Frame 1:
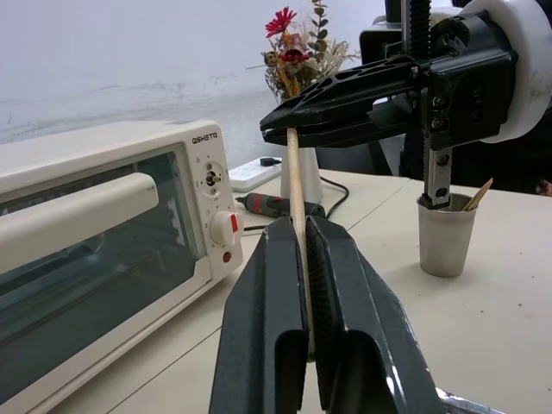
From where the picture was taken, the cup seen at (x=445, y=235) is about 35.7 centimetres away.
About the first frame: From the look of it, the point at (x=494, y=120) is 13.5 centimetres from the camera.
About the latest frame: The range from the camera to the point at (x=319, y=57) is 53.8 centimetres.
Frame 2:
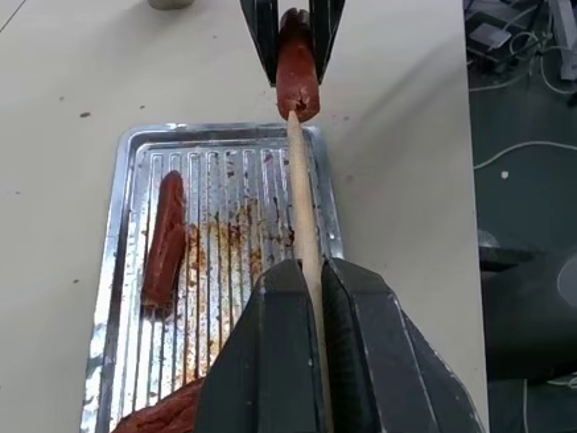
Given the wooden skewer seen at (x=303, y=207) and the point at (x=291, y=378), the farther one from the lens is the wooden skewer seen at (x=303, y=207).
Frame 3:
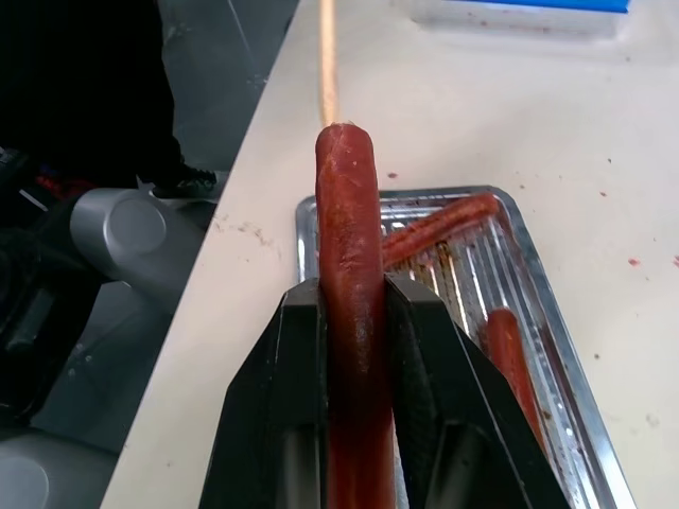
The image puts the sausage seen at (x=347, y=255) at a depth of 8.8 centimetres.
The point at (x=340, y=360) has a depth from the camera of 8.4 centimetres.
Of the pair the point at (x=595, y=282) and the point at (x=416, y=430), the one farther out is the point at (x=595, y=282).
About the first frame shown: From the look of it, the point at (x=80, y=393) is 27.6 centimetres from the camera.
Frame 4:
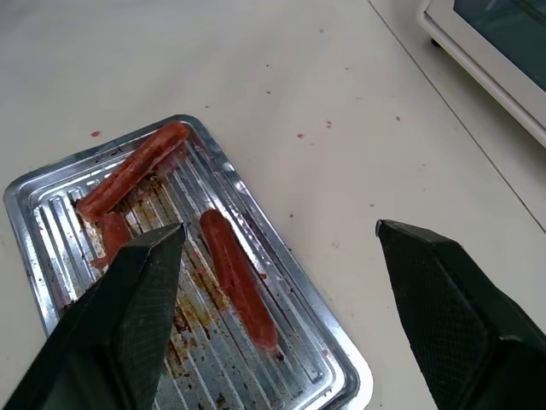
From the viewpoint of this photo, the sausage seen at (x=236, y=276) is 19.1 centimetres away.
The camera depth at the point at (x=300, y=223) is 23.3 centimetres.
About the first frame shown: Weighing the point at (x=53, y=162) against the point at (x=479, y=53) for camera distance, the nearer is the point at (x=479, y=53).
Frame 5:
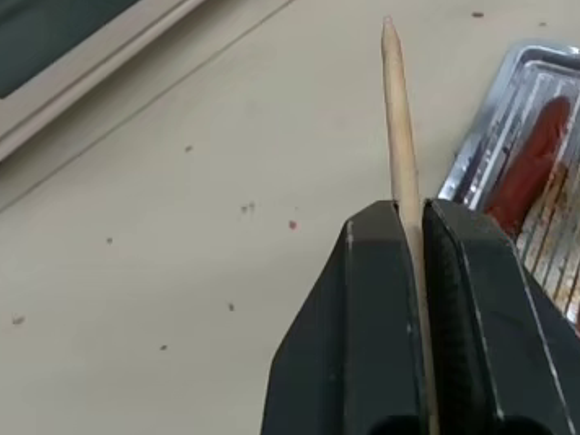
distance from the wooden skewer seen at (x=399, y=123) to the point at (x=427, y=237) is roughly 4.2 centimetres
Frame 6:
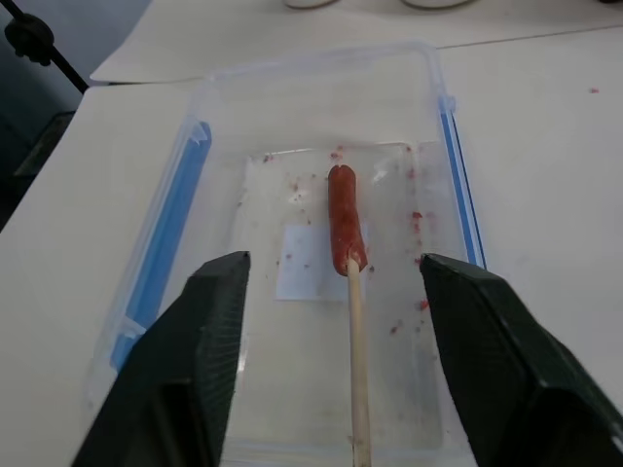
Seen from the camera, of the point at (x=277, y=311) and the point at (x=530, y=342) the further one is the point at (x=277, y=311).
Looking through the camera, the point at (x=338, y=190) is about 23.7 centimetres away.
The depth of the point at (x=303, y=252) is 24.6 centimetres.
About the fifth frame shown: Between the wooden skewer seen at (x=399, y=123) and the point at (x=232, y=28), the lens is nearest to the wooden skewer seen at (x=399, y=123).
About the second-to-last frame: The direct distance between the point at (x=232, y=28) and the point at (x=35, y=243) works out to 19.8 centimetres.
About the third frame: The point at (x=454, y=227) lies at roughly 24.1 centimetres from the camera.
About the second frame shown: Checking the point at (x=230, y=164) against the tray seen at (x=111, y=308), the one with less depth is the tray seen at (x=111, y=308).
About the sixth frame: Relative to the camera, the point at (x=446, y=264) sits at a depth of 8.8 centimetres.
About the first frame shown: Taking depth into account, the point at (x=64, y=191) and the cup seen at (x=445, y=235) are 35.2 centimetres apart.
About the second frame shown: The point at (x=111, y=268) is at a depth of 29.3 centimetres.
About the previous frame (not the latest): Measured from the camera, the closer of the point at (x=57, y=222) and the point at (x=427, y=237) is the point at (x=427, y=237).
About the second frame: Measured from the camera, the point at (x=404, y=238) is 31.7 centimetres away.
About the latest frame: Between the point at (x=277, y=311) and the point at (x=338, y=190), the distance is 8.3 centimetres.
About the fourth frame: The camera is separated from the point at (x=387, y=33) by 33.9 centimetres.
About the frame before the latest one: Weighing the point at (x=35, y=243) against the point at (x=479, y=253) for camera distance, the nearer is the point at (x=479, y=253).
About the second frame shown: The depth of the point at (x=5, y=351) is 27.2 centimetres.
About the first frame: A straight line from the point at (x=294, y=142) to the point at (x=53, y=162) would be 16.5 centimetres long.
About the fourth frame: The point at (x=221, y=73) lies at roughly 29.0 centimetres from the camera.
